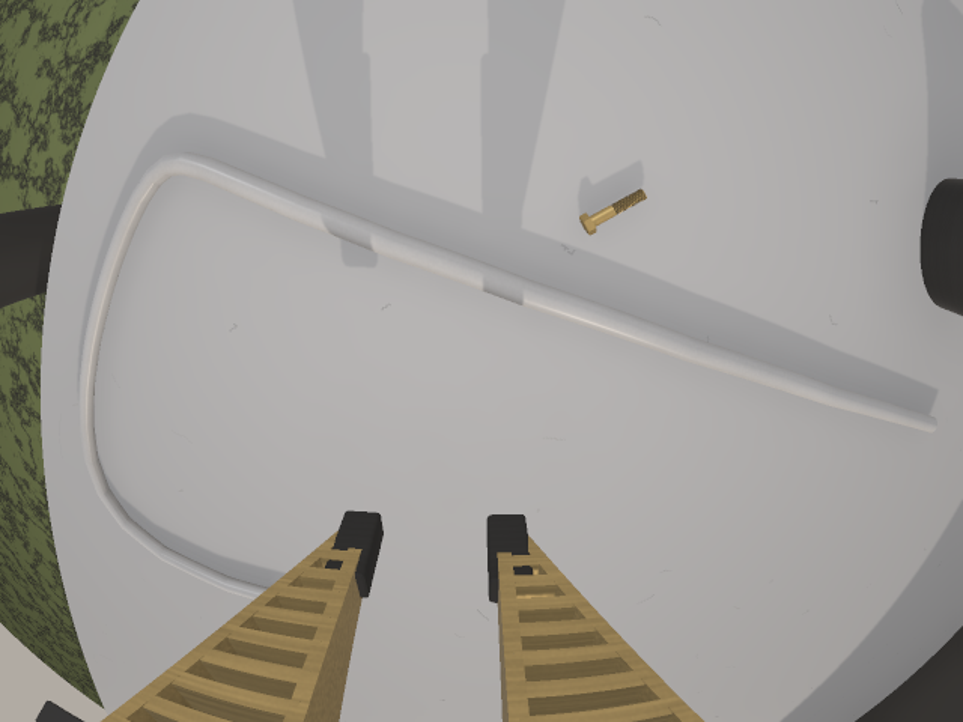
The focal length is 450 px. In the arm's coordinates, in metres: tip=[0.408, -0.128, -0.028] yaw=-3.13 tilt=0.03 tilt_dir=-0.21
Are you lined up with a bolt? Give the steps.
Bolt: at (611, 211)
Where the gripper would land: (444, 463)
Gap right in the image ≈ 0.041 m
Gap up in the image ≈ 0.071 m
Image right, in the arm's axes = (cos(yaw), sin(yaw)) = (cos(-3.13), sin(-3.13)) = (-1.000, -0.012)
Image up, in the arm's axes = (-sin(yaw), cos(yaw)) = (0.012, -1.000)
Move = gap right × image right + gap up × image up = 0.041 × (-1.000, -0.012) + 0.071 × (0.012, -1.000) = (-0.040, -0.071) m
Target = tip + move = (0.408, -0.128) + (-0.040, -0.071) = (0.368, -0.199) m
Length of the move = √((-0.040)² + (-0.071)²) = 0.081 m
Lined up (within 0.02 m)? 0.081 ≥ 0.02, so no
